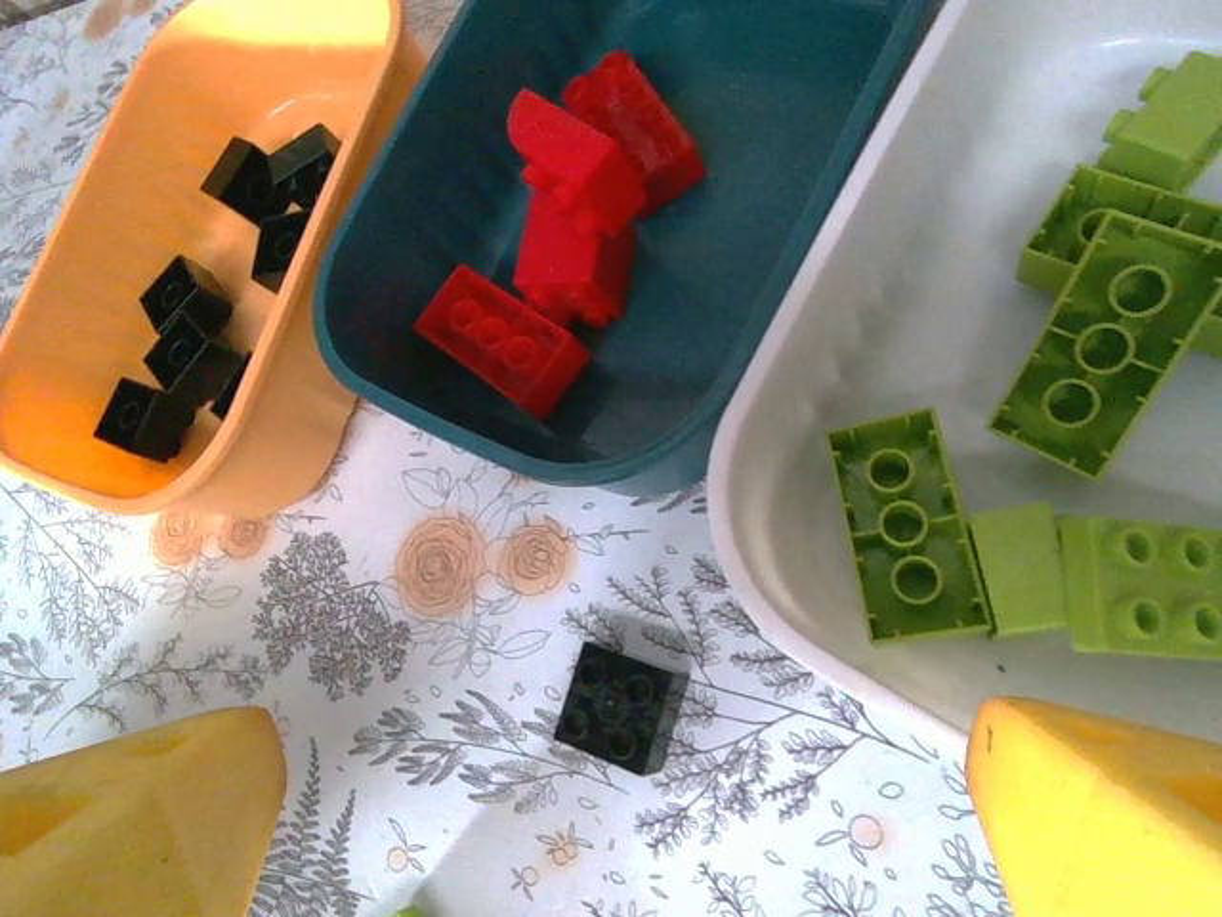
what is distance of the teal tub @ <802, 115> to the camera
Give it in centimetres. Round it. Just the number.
28

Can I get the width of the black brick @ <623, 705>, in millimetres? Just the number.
34

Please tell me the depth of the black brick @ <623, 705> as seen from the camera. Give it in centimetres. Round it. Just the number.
23

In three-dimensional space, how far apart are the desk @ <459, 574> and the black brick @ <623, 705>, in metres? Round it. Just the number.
0.09

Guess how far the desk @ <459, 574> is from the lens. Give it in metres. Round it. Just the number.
0.28

